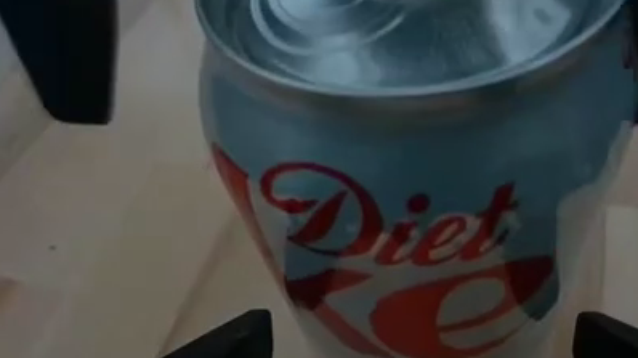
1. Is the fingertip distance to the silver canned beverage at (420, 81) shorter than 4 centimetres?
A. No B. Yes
A.
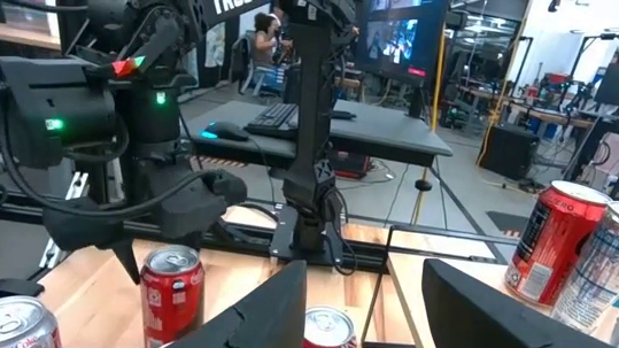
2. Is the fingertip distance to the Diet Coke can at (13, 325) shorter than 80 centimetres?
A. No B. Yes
B.
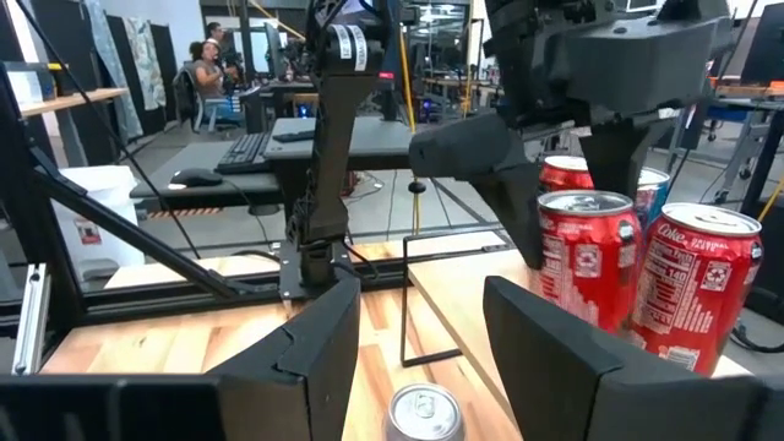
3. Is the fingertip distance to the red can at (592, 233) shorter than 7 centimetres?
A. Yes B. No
B.
